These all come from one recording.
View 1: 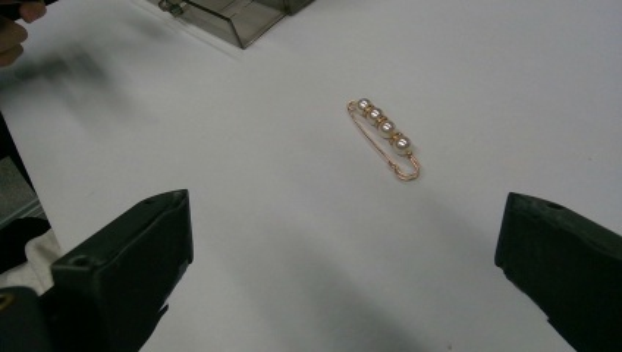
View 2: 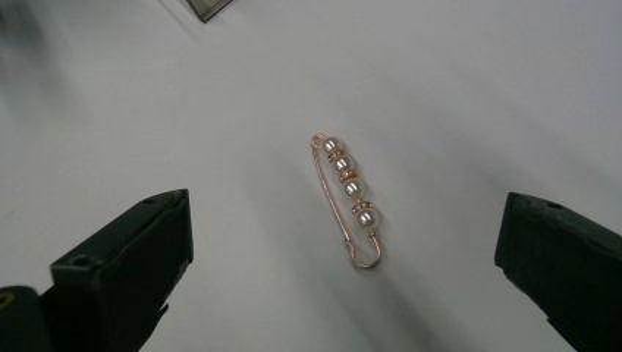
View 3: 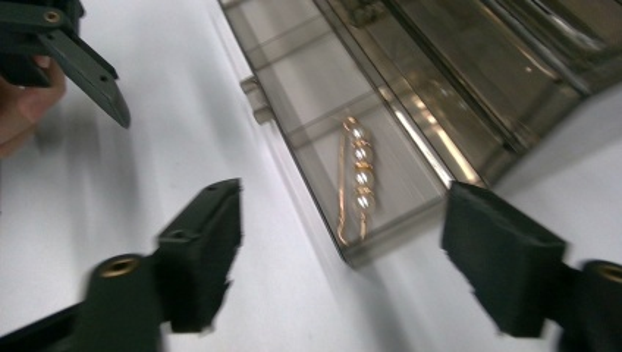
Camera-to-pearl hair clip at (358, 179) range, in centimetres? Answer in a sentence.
The pearl hair clip at (358, 179) is at a depth of 18.8 centimetres.

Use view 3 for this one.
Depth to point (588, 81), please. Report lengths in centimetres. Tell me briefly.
Point (588, 81) is at a depth of 7.6 centimetres.

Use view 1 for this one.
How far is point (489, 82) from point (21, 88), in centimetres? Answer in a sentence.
The real-world distance between point (489, 82) and point (21, 88) is approximately 44.5 centimetres.

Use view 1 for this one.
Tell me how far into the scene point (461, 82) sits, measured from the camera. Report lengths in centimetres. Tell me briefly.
The distance between the lens and point (461, 82) is 22.4 centimetres.

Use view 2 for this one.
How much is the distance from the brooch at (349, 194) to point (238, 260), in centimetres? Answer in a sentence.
A string stretched from the brooch at (349, 194) to point (238, 260) would measure 6.7 centimetres.

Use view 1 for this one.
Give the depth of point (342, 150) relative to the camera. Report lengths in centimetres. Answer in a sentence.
From the look of it, point (342, 150) is 21.1 centimetres from the camera.

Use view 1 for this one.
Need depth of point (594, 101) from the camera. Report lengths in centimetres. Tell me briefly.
Point (594, 101) lies at roughly 19.4 centimetres from the camera.

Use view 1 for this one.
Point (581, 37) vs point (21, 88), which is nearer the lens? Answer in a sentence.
Out of point (581, 37) and point (21, 88), closest to the camera is point (581, 37).

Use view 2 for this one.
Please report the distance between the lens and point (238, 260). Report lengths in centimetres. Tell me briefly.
The picture puts point (238, 260) at a depth of 16.4 centimetres.

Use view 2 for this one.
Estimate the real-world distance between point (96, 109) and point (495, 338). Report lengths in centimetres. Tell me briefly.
Straight-line distance, point (96, 109) to point (495, 338): 27.1 centimetres.

